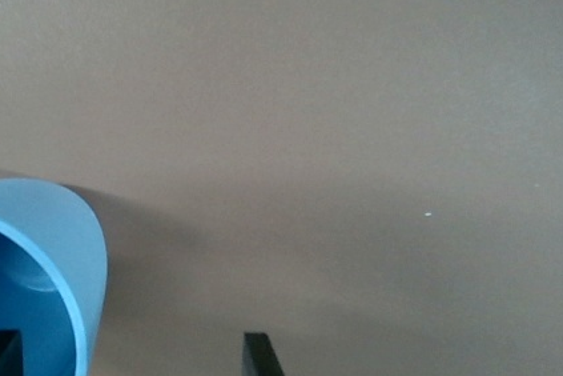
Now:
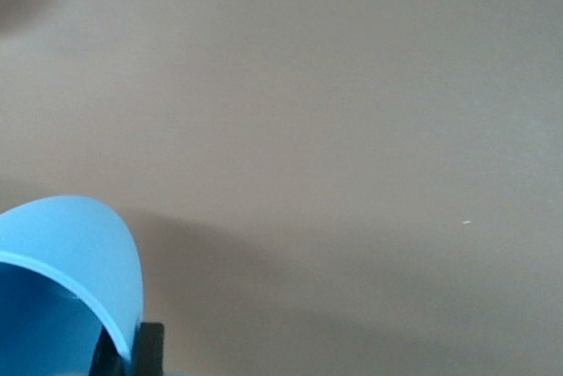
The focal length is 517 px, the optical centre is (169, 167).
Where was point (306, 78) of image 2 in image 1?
[215, 16]
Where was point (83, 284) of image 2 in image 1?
moved
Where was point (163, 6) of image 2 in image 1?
out of view
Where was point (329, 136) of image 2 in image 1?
[246, 99]
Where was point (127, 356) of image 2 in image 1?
on the gripper
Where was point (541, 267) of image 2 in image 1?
[519, 273]
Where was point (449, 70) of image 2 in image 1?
[409, 7]
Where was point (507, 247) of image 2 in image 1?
[478, 247]
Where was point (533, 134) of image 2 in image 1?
[517, 97]
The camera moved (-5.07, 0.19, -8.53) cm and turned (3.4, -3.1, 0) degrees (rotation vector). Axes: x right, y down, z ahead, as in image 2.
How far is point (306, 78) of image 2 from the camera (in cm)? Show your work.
Same point in image 1: (215, 16)
Lens distortion: small
With the camera's turn undone = (215, 16) rotated by (-3.4, 3.1, 0) degrees = (242, 48)
Parallax in x = 242 - 306 = -64 px
Pixels from centre = 242 - 169 = 73 px
Depth = (focal length * move right - pixels from centre * move ahead) / parallax = (517 * (-5.07) - 73 * (-8.53)) / (-64) = (-2621.19 - (-622.69)) / (-64) = -1998.5 / (-64) = 31.2 cm
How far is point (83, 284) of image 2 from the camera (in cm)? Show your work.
Same point in image 1: it moved, so can't triangulate
Depth ~ 12.7 cm
